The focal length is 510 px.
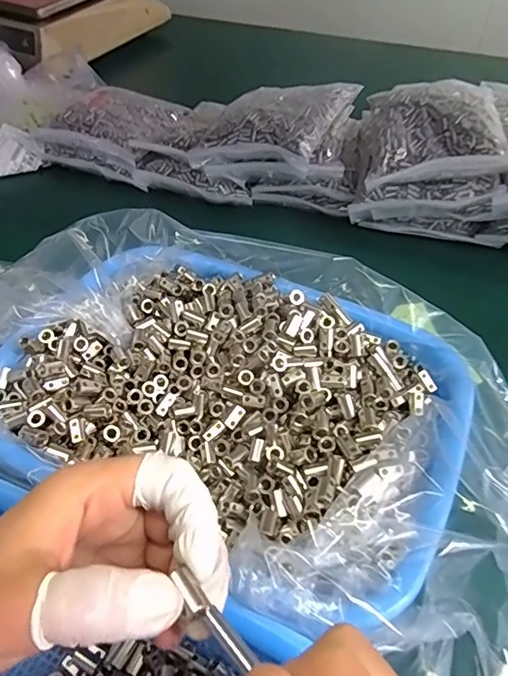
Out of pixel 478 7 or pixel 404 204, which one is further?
pixel 478 7

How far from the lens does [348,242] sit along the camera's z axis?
59.0cm

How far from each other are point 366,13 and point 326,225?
2.213m

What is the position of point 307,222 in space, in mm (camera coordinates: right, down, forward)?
(62, -136, 596)

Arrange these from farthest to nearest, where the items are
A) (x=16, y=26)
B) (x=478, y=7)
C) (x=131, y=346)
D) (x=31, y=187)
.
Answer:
(x=478, y=7)
(x=16, y=26)
(x=31, y=187)
(x=131, y=346)

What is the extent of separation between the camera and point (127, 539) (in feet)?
0.624

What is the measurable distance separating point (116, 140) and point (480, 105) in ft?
1.341

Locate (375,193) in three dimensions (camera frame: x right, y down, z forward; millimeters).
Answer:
(125, -148, 520)

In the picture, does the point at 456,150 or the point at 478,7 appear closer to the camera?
the point at 456,150

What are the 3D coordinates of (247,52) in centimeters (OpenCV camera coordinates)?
(-1.5, -59.9, 106.4)

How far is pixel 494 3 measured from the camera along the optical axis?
2057mm

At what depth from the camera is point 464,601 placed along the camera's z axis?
254 millimetres

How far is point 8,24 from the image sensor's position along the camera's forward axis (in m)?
0.765

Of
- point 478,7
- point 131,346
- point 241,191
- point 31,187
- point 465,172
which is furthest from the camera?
point 478,7

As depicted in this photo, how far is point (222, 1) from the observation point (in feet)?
7.048

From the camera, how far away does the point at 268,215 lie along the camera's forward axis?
599 millimetres

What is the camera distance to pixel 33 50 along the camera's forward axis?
2.554 feet

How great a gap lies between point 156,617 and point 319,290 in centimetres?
25.9

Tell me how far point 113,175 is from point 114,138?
0.141ft

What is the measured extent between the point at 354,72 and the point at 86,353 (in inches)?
39.39

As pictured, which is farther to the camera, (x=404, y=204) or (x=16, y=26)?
(x=16, y=26)

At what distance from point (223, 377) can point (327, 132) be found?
345 mm

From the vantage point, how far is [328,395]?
313 millimetres
